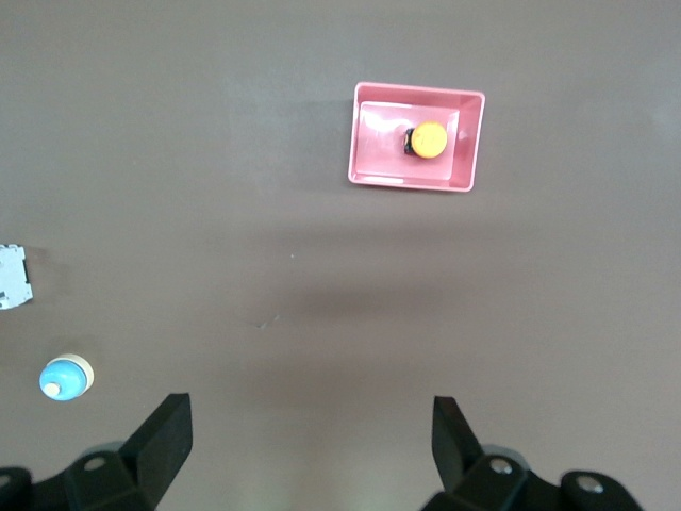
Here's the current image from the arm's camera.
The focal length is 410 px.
- Teleop check — nudging the hand 87 centimeters forward, would it still be short of the pink box near column 366, row 149? (Y/N)
- N
- For a straight-on approach to the pink box near column 366, row 149, what lateral and vertical repositioning does the gripper need first in cm? Tell me briefly.
- Roughly 4.4 centimeters to the right and 15.4 centimeters up.
